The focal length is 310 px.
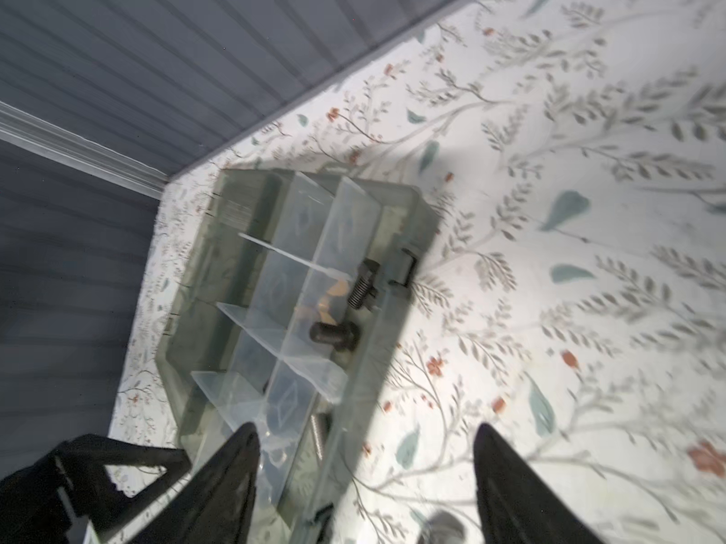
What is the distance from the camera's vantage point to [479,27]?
10.34 inches

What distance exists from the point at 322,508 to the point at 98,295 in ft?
2.17

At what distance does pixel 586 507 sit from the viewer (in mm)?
162

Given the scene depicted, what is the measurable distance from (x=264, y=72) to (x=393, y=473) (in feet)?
1.55

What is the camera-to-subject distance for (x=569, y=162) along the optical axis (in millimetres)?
199

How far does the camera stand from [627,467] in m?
0.16

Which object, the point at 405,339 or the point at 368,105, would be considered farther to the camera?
the point at 368,105

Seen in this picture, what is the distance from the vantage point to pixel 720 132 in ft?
0.52

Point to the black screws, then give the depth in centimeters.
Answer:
(364, 282), 25.7 centimeters

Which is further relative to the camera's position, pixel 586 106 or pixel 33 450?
pixel 33 450

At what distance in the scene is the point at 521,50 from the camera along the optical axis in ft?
0.77

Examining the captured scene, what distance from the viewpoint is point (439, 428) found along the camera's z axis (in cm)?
21.7

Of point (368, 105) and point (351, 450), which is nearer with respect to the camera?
point (351, 450)

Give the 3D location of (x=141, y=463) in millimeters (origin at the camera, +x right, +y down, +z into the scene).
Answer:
(-144, 117, 202)

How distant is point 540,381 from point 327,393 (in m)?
0.14

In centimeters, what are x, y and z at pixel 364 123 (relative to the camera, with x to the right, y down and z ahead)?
(0.1, -15.2, 32.8)

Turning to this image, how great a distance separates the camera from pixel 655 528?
0.15 metres

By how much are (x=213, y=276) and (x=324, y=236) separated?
0.28 m
